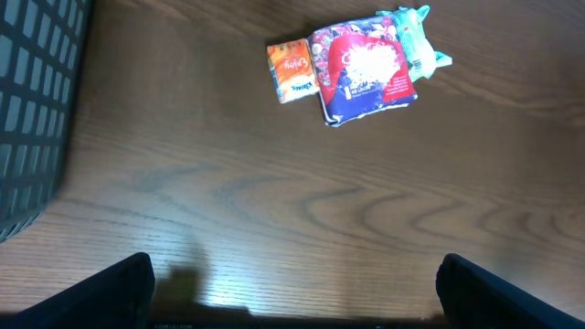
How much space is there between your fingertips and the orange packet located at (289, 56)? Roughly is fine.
13 in
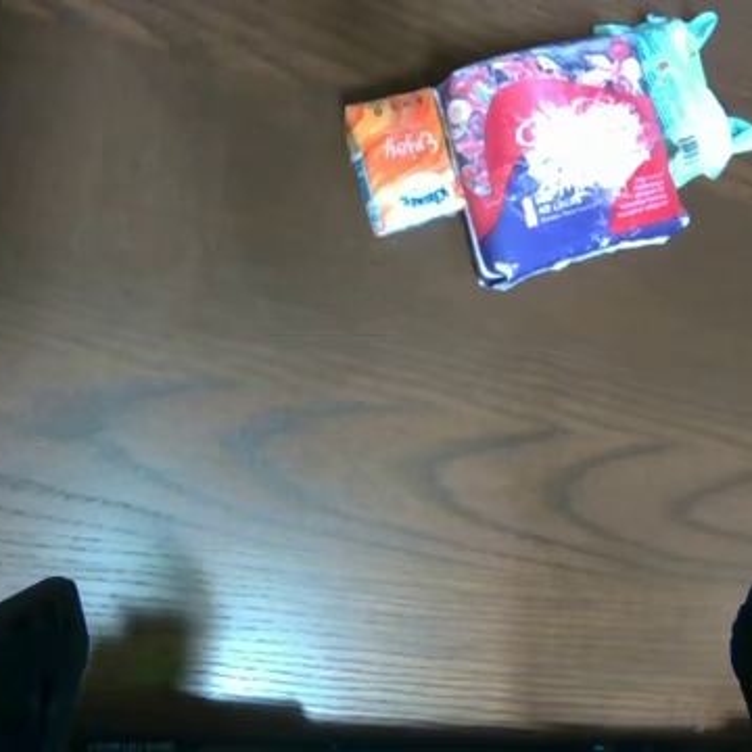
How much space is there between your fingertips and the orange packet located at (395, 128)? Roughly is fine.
13 in
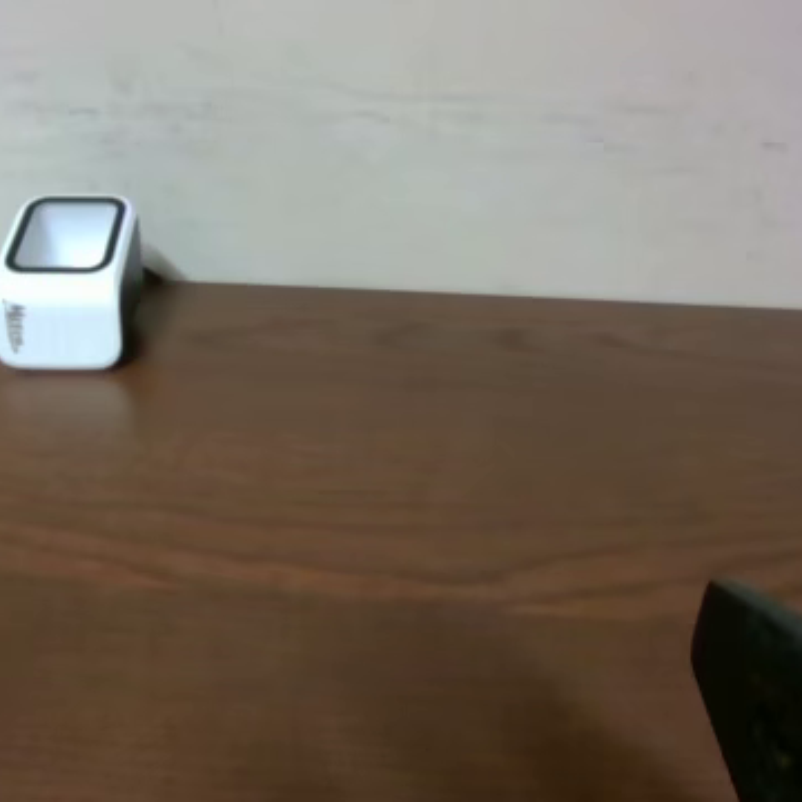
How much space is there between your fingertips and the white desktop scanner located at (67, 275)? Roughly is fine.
17 in
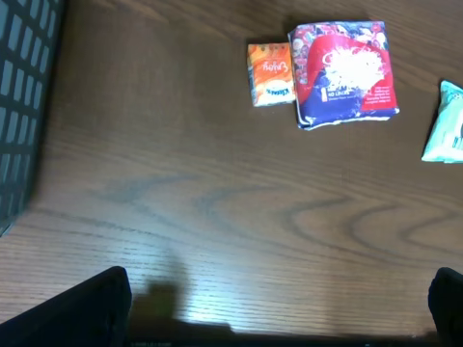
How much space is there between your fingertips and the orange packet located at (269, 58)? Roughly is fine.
14 in
